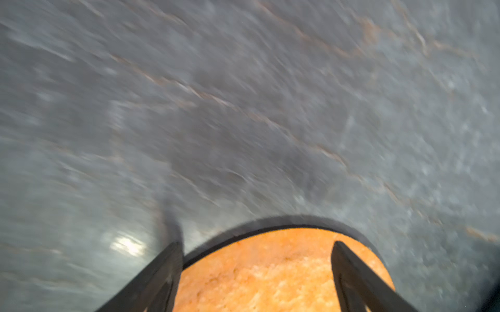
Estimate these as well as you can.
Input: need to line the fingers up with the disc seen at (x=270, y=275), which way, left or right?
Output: right
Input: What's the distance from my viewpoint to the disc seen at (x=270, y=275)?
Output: 10.6 cm
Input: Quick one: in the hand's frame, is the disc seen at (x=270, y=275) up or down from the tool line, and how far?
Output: 2.1 cm down
